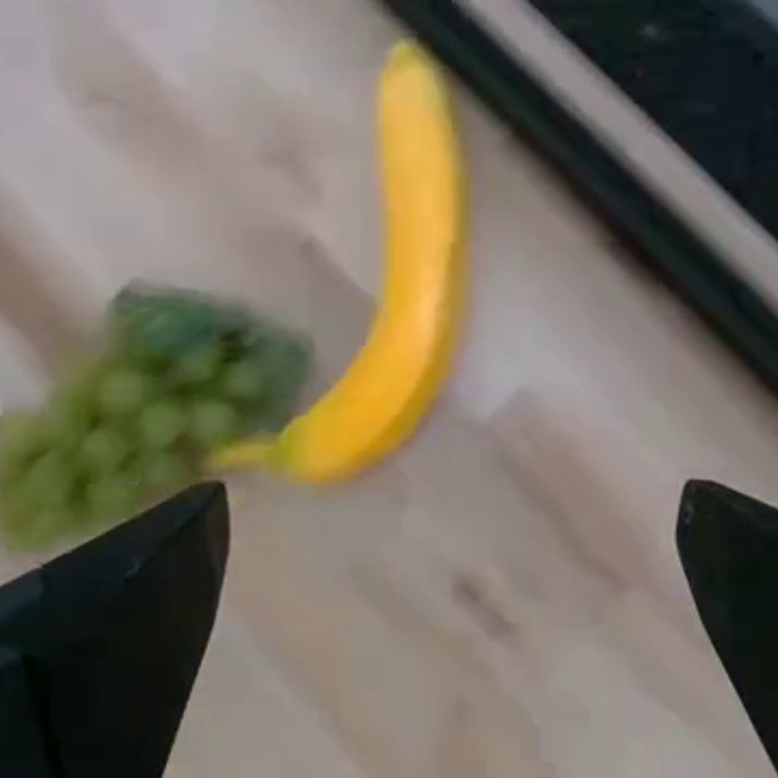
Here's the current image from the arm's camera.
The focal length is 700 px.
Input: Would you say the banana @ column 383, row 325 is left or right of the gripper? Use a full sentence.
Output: Relative to the gripper, the banana @ column 383, row 325 is on the left.
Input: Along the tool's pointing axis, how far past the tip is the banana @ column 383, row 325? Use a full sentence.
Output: Looking down the gripper's axis, the fingertips are behind the banana @ column 383, row 325 by 6.7 inches.
